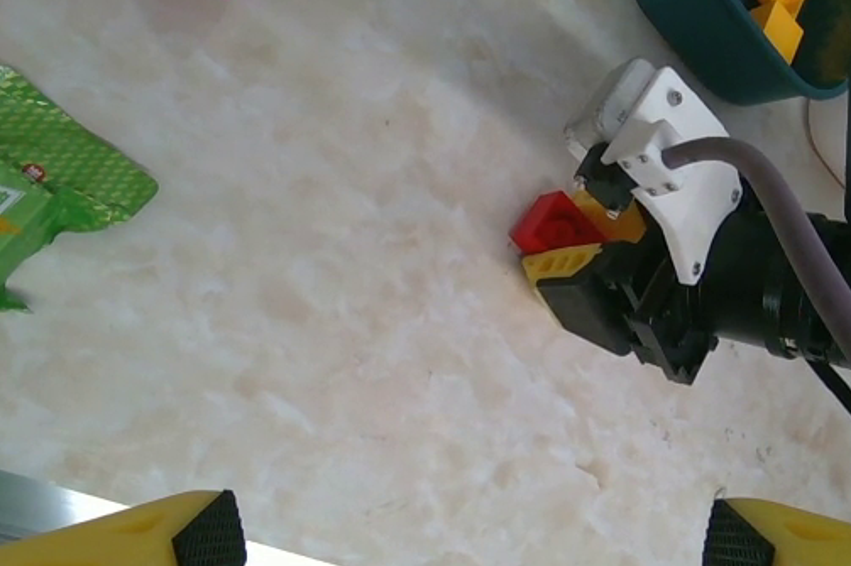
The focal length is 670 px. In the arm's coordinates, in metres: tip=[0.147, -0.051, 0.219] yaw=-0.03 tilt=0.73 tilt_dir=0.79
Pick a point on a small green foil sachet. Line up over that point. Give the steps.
Small green foil sachet: at (24, 195)
Spot straight below the gripper: (204, 388)
Offset right in the image ≈ -0.065 m
Offset up in the image ≈ 0.072 m
Image right, in the arm's axes = (cos(yaw), sin(yaw)) = (cos(-0.03), sin(-0.03)) = (1.000, -0.030)
Image up, in the arm's axes = (-sin(yaw), cos(yaw)) = (0.030, 1.000)
Move = offset right × image right + offset up × image up = -0.065 × (1.000, -0.030) + 0.072 × (0.030, 1.000) = (-0.063, 0.074) m
Goal = tip + move = (0.147, -0.051) + (-0.063, 0.074) = (0.084, 0.023) m
Length of the move = √((-0.063)² + 0.074²) = 0.097 m
Already lined up (within 0.02 m)? 0.097 ≥ 0.02, so no
